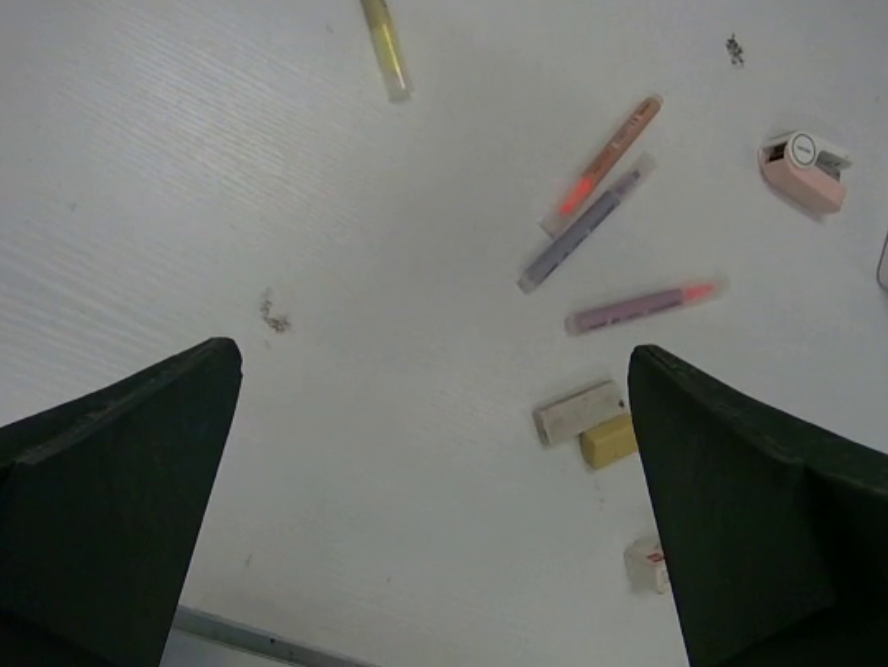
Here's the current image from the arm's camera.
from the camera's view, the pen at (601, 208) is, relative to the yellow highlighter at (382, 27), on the right.
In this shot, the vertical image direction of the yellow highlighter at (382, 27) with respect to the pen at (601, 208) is up.
